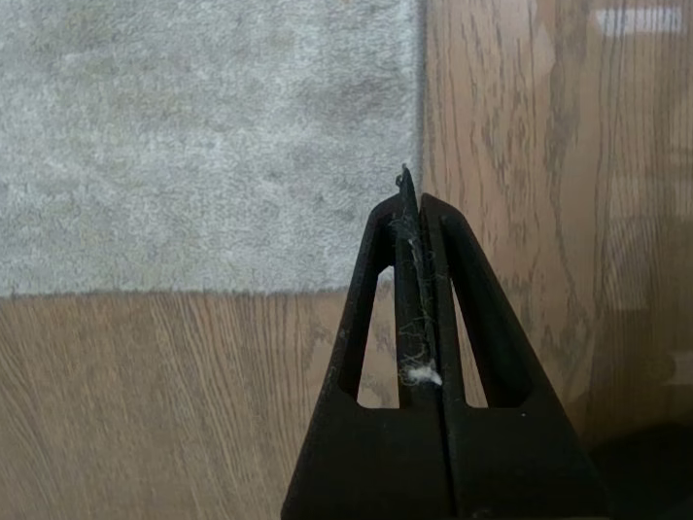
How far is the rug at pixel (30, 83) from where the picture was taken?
46.0 cm
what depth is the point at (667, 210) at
48.6 cm
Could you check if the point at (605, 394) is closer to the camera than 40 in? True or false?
true
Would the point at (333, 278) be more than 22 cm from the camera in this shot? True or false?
true
